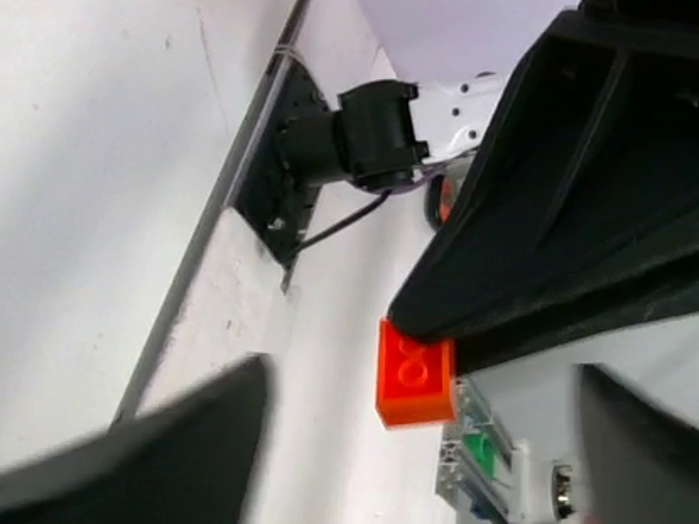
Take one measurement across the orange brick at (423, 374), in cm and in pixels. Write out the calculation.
Physical span ≈ 1.7 cm
Edge pixels: (377, 374), (455, 374)
Span in the image = 455 − 377 = 78 px
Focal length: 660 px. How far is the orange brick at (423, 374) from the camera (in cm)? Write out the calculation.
Distance = focal length × physical span ÷ span in the image = 660 × 1.7 ÷ 78 = 14.4 cm
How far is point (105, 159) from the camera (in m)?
0.418
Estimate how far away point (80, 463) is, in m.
0.085
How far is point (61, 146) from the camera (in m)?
0.388
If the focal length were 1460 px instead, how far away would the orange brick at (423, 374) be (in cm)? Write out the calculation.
Distance = focal length × physical span ÷ span in the image = 1460 × 1.7 ÷ 78 = 31.8 cm
